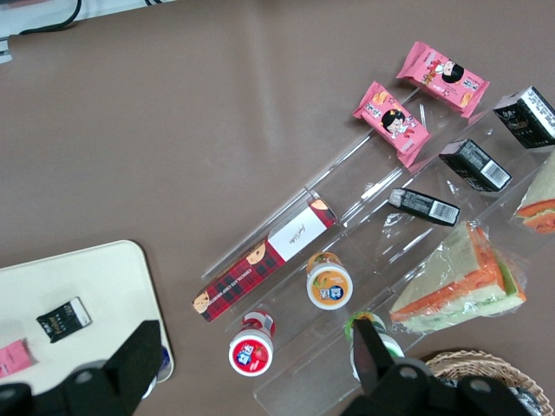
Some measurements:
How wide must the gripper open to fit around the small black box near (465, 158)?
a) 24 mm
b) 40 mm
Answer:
b)
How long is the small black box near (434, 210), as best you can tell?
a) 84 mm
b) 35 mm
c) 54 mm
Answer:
a)
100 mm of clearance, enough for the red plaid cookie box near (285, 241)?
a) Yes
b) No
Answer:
a)
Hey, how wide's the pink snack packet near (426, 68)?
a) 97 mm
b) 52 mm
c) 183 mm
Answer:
b)
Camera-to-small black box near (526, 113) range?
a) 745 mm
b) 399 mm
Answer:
b)
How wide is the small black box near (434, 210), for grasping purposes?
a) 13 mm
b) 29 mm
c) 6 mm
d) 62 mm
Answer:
b)
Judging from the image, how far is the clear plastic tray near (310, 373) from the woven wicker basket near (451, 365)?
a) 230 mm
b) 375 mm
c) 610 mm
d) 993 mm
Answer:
a)
